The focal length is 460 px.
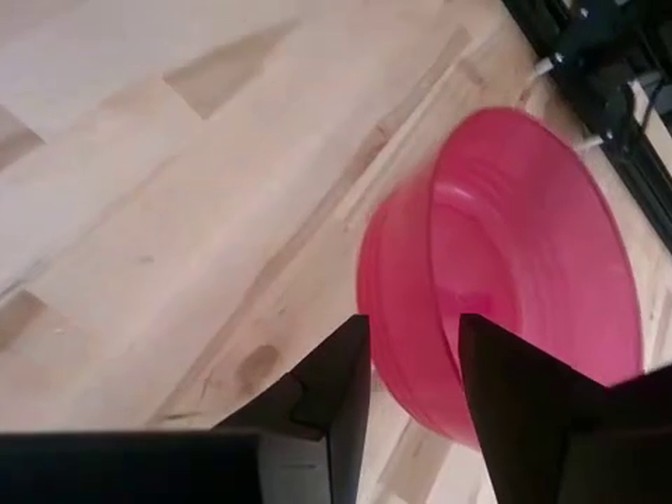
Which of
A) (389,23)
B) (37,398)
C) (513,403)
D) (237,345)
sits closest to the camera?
(513,403)

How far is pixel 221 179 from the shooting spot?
0.27 m

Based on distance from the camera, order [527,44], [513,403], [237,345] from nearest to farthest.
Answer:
[513,403] < [237,345] < [527,44]

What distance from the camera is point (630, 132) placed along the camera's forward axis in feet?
1.57

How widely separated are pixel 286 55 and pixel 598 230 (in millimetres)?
229

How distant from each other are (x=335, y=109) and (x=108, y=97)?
0.14 metres

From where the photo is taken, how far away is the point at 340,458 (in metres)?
0.07

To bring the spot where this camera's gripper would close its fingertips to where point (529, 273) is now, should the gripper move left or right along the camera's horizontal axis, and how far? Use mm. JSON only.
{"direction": "right", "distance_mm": 60}

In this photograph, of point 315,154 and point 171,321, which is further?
point 315,154

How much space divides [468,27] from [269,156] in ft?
0.84

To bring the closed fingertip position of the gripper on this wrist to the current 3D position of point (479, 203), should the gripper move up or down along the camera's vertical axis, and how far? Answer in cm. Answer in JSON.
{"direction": "up", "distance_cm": 3.9}

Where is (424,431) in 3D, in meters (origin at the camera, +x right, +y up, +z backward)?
(0.063, -0.126, -0.314)

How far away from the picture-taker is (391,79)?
14.03 inches

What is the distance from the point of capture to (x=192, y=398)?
0.24 meters

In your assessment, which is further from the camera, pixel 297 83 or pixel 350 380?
pixel 297 83

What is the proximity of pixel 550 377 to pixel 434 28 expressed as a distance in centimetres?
39.1

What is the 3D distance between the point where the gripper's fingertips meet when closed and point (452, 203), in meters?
0.08

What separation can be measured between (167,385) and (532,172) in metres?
0.20

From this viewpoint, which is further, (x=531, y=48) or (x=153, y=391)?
(x=531, y=48)

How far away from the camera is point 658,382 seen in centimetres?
14.0

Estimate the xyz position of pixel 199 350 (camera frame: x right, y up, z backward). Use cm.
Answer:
(-7.2, -5.2, -24.9)

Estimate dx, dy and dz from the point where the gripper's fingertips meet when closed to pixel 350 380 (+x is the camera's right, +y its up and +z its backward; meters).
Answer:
(-0.018, -0.001, 0.035)

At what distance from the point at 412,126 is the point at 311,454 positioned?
1.111 ft

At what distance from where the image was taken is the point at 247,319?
0.871 feet

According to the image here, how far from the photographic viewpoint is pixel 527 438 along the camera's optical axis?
0.07m

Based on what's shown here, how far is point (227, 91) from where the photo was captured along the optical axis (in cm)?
28.4

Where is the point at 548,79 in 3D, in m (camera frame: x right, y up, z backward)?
(0.228, 0.186, -0.473)
